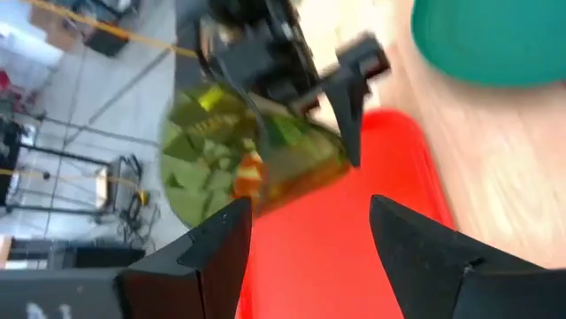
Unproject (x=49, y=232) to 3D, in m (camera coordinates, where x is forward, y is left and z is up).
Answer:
(3.110, 2.586, -0.772)

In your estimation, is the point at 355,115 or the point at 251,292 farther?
the point at 251,292

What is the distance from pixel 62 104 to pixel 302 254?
579.6 cm

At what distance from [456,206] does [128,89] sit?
371.1 cm

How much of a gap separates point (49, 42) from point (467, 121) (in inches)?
257.41

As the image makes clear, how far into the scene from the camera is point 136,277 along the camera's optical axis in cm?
3.8

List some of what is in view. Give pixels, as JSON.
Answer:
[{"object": "cup", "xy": [240, 151]}]

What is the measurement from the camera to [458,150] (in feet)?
1.179

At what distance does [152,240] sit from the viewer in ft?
7.381

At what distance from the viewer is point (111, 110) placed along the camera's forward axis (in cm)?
346.3

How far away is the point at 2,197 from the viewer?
2014 millimetres

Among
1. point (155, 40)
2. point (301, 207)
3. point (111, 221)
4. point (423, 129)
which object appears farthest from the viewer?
point (155, 40)

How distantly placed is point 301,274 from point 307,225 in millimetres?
76

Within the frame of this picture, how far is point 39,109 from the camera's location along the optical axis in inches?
201.91

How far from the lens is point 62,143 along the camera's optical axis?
12.736 ft

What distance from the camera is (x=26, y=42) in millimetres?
4729

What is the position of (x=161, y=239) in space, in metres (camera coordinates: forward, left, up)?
(2.180, 0.947, -0.592)

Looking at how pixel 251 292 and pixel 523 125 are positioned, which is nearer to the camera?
pixel 523 125
